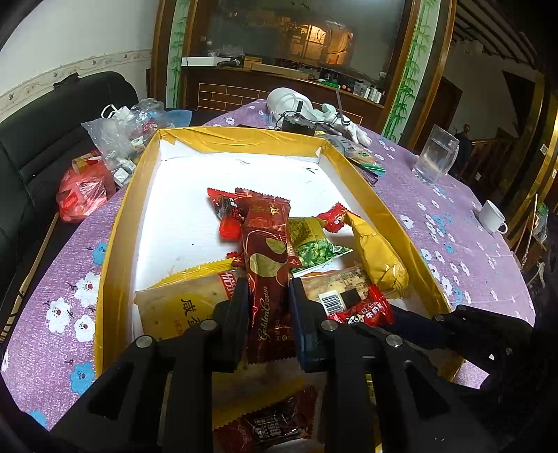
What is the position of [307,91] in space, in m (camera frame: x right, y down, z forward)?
(0.205, -0.727, 0.964)

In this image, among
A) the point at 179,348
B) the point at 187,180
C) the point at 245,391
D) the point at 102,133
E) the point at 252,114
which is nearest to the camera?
the point at 179,348

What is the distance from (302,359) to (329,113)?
571 mm

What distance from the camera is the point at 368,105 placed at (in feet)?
3.161

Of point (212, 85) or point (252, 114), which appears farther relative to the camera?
point (212, 85)

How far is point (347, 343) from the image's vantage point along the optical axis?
6.6 centimetres

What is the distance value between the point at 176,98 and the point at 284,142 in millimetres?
1446

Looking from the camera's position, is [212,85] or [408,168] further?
[212,85]

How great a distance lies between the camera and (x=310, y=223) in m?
0.173

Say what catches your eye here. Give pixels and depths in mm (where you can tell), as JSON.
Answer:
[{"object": "white cup", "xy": [492, 216]}, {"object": "purple flowered tablecloth", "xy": [453, 251]}, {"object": "red bag", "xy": [84, 192]}, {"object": "green pea packet", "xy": [314, 244], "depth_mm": 162}, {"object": "yellow box", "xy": [115, 244], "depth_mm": 109}, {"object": "glass", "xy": [436, 157]}]

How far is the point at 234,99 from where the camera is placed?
1061mm

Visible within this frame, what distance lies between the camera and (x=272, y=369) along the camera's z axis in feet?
0.339

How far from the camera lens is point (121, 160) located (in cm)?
66.6

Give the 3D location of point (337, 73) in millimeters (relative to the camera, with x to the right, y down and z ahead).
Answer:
(417, -949, 1014)

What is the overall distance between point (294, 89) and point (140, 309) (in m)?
1.186

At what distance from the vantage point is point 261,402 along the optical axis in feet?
0.293

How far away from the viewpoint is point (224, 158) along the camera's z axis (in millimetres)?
260

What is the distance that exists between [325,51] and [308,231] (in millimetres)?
1366
